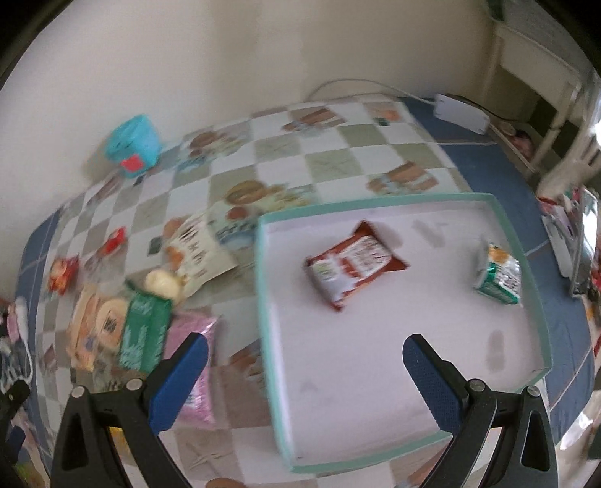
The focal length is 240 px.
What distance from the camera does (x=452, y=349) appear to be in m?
0.173

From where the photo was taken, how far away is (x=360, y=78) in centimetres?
36.5

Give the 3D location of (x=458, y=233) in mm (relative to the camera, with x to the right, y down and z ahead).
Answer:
(188, -17, 234)

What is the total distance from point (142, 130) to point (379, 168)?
384 millimetres

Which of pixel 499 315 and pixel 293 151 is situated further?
pixel 293 151

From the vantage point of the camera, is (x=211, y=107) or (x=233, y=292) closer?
(x=233, y=292)

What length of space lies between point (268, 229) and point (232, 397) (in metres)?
0.169

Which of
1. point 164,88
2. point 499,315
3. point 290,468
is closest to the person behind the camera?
point 290,468

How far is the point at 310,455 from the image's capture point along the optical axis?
0.460 ft

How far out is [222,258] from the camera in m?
0.229

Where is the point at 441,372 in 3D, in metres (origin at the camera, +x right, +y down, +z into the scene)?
(0.052, 0.046, 0.065)

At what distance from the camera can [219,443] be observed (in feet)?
0.488

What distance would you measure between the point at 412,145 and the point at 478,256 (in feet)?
0.653

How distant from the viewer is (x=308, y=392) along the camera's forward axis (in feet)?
0.558

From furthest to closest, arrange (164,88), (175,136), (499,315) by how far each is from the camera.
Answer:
1. (175,136)
2. (164,88)
3. (499,315)

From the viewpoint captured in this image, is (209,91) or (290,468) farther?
(209,91)

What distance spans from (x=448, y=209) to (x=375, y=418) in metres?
0.246

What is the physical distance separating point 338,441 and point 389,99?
533 mm

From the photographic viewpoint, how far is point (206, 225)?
24.9cm

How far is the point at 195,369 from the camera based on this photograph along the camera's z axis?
0.083m

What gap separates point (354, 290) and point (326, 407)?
106 millimetres

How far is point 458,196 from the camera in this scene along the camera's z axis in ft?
0.760

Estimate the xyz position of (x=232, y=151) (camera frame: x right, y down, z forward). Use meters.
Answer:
(-0.105, -0.145, 0.337)
